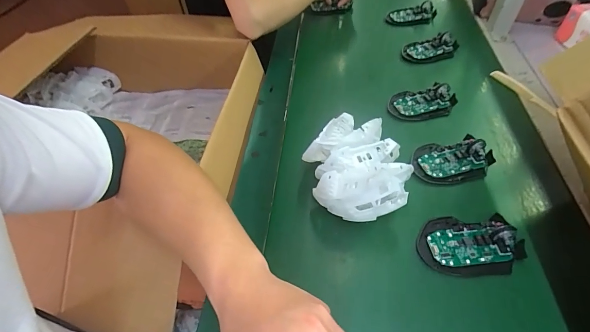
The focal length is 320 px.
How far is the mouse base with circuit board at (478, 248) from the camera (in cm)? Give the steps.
Endpoints: (416, 250), (524, 242)
Real size ≈ 12.8 cm
Size in the image = √((524 - 416)² + (250 - 242)²) = 108 px
Depth = focal length · real size / size in the image = 320 · 12.8 / 108 = 37.9 cm
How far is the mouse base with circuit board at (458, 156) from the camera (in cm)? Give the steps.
Endpoints: (414, 170), (492, 150)
Real size ≈ 11.7 cm
Size in the image = √((492 - 414)² + (170 - 150)²) = 81 px
Depth = focal length · real size / size in the image = 320 · 11.7 / 81 = 46.2 cm
